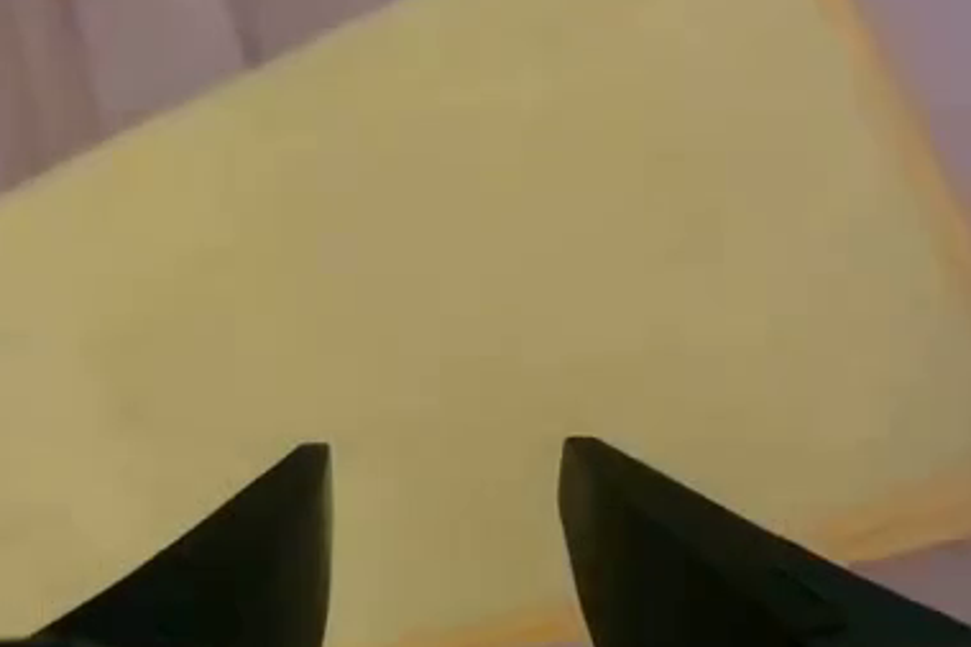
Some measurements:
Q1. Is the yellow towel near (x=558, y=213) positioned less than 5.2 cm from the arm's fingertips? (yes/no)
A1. No.

